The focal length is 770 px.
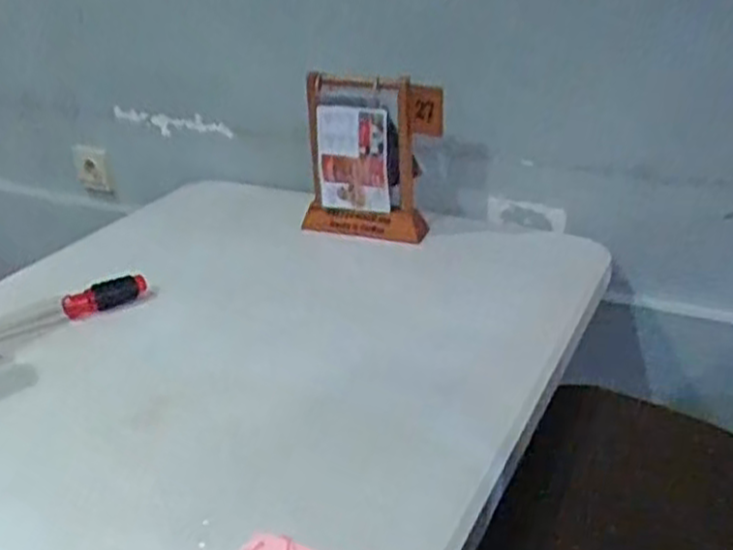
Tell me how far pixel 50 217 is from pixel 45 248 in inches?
4.48

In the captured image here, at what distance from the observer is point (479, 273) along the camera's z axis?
100.4cm

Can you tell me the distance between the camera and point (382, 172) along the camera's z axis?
1075 millimetres

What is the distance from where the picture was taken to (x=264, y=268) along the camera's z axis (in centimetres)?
99.5

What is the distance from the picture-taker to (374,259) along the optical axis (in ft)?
3.407

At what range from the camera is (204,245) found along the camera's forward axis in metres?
1.025

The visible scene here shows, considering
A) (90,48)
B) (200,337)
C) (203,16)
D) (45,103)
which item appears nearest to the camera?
(200,337)

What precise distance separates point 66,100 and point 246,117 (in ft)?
1.738

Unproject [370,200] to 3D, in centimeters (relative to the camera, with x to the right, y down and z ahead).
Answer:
(0.5, -10.5, 109.3)

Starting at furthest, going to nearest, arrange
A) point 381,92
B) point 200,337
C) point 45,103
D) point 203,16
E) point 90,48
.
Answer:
point 45,103 → point 90,48 → point 203,16 → point 381,92 → point 200,337

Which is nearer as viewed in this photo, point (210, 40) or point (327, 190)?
point (327, 190)

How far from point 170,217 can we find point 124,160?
517 millimetres

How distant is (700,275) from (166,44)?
95.2cm

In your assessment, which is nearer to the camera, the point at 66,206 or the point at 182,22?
the point at 182,22

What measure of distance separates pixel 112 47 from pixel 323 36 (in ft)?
2.049

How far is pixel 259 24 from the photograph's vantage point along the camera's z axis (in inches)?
44.78

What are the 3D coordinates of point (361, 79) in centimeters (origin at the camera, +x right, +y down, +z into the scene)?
(-0.7, -26.9, 106.7)

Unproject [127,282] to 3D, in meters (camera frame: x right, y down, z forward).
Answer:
(-0.303, 0.009, 0.977)

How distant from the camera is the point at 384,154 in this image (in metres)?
1.072

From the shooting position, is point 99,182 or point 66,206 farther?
point 66,206

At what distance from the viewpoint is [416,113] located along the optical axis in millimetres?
1045

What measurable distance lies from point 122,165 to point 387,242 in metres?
0.720

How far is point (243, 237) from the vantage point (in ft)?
3.472
